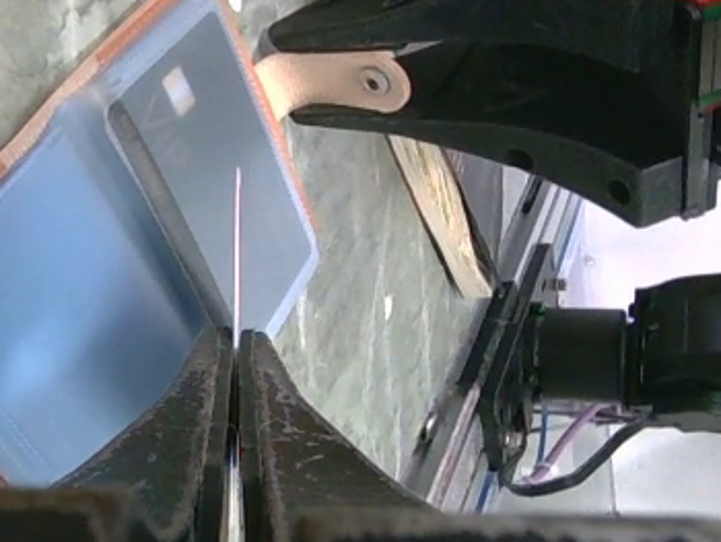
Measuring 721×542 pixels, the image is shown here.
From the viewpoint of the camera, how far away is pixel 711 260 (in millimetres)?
820

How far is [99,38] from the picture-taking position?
0.627 ft

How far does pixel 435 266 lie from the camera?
0.422m

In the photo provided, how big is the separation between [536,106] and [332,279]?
0.103m

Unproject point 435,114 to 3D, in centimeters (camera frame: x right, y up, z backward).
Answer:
(2.3, 4.9, -25.7)

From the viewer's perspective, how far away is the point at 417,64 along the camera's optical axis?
271 millimetres

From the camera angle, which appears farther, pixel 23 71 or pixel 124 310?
pixel 124 310

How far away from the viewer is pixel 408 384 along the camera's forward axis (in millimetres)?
385

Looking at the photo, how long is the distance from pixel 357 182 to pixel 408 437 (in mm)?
127

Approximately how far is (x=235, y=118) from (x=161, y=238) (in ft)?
0.149

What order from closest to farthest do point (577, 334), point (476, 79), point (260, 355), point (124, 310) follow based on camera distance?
point (260, 355) → point (124, 310) → point (476, 79) → point (577, 334)

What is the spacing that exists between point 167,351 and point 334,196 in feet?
0.413

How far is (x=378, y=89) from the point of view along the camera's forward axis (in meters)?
0.263

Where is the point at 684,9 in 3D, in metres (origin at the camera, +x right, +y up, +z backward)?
(0.074, 0.060, -0.194)

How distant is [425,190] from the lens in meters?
0.386

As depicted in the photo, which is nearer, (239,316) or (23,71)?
(23,71)

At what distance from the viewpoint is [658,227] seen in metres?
0.820
